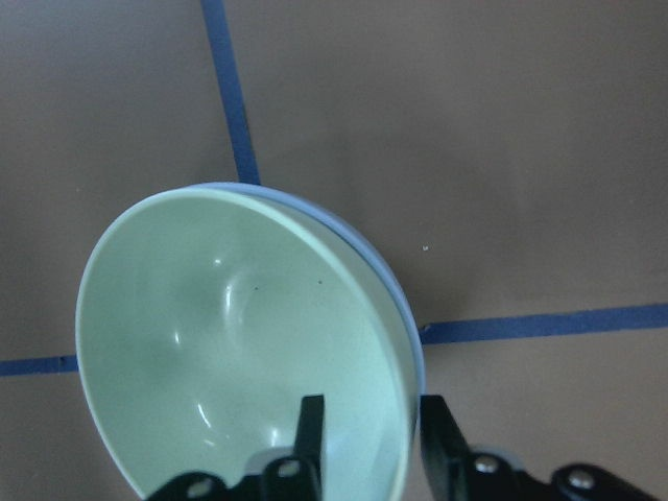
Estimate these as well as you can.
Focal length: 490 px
**distance gripper fingertips→the green bowl at pixel (225, 308) in centimetres? Reply in plain English.**
The Euclidean distance from the gripper fingertips to the green bowl at pixel (225, 308) is 9.4 centimeters.

